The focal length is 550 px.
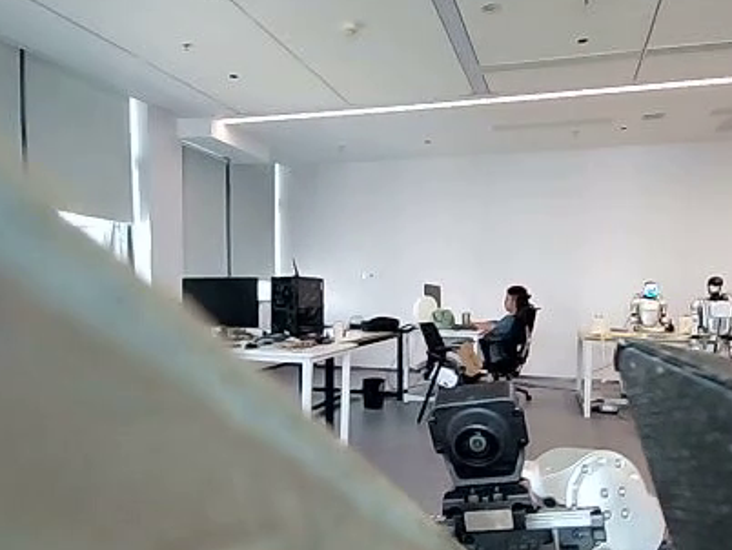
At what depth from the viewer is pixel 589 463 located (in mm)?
310

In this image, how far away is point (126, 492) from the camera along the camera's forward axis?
6.1 cm

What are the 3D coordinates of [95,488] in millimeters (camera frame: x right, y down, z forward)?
(-29, 23, 59)

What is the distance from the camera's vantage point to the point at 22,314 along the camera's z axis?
0.182 feet

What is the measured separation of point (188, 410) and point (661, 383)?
61mm

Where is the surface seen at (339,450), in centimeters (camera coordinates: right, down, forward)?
(-0.4, 2.8, 8.6)

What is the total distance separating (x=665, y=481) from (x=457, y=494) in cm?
21.9

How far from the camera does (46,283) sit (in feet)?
0.187

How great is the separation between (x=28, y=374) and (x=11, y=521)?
0.046 ft

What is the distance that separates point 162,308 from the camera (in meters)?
0.066

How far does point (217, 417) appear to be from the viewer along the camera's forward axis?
0.070 m

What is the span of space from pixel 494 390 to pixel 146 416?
0.775 feet

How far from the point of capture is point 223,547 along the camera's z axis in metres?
0.069

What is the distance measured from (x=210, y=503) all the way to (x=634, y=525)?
31.2 cm

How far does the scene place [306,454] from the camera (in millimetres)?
80

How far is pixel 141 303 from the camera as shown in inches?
2.52

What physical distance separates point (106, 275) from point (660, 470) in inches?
2.86

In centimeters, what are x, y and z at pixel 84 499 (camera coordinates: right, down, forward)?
(-2.9, 2.4, 5.8)
